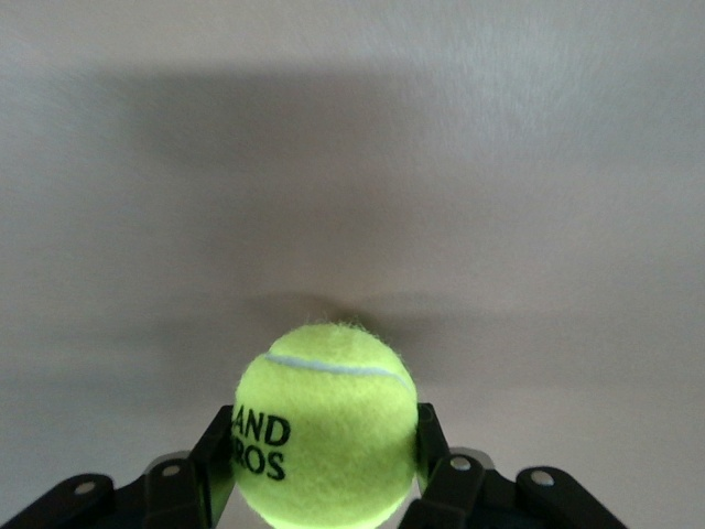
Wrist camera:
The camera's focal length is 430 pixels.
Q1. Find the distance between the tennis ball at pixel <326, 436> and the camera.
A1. 4.7 inches

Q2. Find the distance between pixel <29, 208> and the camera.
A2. 6.2 inches

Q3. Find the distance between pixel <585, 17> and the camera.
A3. 5.2 inches

